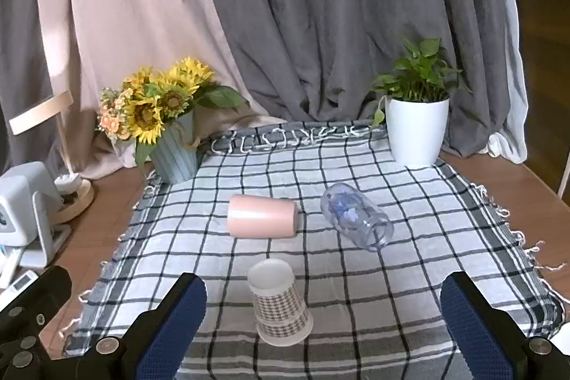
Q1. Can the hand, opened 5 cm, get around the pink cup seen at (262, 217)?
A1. no

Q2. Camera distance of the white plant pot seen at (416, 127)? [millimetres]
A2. Somewhere near 656 mm.

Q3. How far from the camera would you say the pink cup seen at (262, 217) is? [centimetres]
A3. 52.1 cm from the camera.

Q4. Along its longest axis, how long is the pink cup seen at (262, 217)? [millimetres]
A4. About 113 mm, I think.

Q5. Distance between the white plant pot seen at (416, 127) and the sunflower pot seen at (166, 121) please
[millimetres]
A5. Roughly 498 mm in a straight line.

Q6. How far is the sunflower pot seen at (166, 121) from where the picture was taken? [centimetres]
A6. The depth is 59.4 cm.

